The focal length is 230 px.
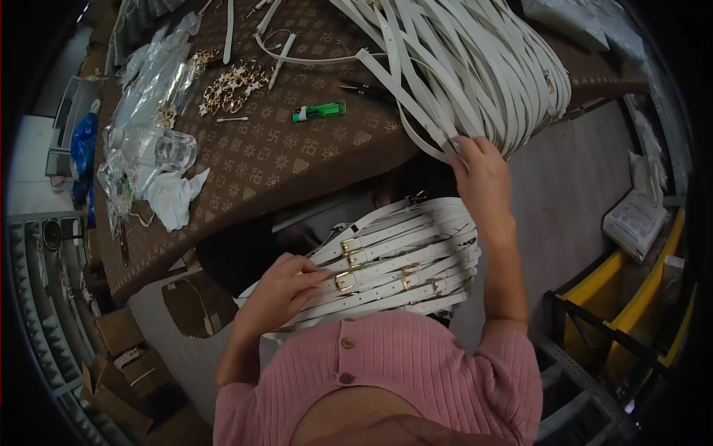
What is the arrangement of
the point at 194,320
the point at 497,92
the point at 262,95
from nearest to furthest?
the point at 497,92
the point at 262,95
the point at 194,320

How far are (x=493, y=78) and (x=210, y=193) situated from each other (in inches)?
18.64

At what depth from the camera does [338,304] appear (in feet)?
1.01

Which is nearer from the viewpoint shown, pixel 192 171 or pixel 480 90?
pixel 480 90

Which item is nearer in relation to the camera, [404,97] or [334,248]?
[404,97]

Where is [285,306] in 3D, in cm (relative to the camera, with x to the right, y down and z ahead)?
(-8.8, 10.3, 26.2)

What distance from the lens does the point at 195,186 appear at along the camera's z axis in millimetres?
339

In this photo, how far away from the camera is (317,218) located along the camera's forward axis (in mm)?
1033

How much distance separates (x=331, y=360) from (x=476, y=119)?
35.4 cm

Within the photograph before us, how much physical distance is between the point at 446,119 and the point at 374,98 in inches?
4.18

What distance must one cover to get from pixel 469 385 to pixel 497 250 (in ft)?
0.53

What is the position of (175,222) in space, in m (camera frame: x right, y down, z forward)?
(-0.345, -0.002, 0.335)

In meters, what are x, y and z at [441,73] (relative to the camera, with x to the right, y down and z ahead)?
(0.114, -0.198, 0.238)

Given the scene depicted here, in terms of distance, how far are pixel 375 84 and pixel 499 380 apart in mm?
392

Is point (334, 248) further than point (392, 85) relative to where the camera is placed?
Yes

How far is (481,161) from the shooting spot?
0.22 meters

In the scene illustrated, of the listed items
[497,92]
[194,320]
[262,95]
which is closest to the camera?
[497,92]

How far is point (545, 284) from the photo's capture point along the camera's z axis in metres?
0.90

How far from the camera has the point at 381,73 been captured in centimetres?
24.0

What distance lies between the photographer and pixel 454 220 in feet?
1.28

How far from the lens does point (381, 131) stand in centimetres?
29.1

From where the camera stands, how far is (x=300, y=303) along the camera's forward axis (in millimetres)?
285

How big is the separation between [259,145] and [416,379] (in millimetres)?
373
